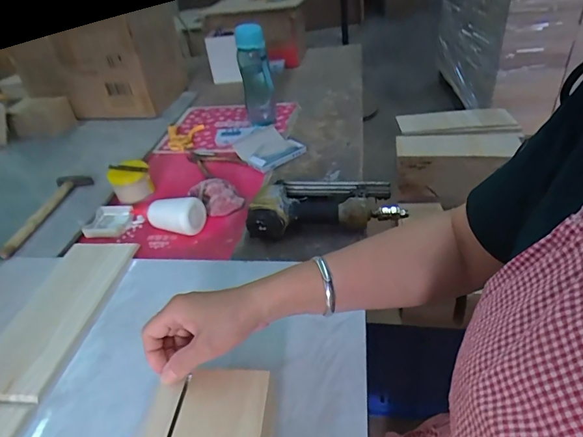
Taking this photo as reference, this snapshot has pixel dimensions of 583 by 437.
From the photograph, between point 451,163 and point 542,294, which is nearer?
point 542,294

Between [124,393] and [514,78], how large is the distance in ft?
6.499

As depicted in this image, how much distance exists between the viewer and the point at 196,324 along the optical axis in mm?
375

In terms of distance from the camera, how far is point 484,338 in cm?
23.7

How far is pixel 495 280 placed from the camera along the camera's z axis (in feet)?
0.873

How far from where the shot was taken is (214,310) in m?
0.377

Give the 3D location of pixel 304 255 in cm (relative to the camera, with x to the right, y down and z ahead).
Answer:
(2.0, 6.0, 63.5)

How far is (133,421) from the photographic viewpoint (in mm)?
426

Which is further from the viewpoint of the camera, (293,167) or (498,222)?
(293,167)

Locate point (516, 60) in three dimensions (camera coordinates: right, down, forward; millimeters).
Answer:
(983, -691, 1733)

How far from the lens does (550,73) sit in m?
1.742

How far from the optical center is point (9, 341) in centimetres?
53.2

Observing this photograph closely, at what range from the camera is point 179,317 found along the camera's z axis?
1.248ft

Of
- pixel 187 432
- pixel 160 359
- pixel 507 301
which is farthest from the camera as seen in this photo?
pixel 160 359

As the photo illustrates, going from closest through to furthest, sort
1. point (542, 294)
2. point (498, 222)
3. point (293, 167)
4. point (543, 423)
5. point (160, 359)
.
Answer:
point (543, 423), point (542, 294), point (498, 222), point (160, 359), point (293, 167)

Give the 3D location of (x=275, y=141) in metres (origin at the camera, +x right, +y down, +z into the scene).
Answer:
(-0.038, -0.182, 0.941)

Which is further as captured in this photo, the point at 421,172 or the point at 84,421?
the point at 421,172

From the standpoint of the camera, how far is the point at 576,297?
0.189m

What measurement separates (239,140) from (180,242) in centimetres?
35.6

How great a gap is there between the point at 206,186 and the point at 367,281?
45.7cm

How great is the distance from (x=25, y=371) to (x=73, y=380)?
0.072 m

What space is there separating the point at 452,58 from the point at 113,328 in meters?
2.678
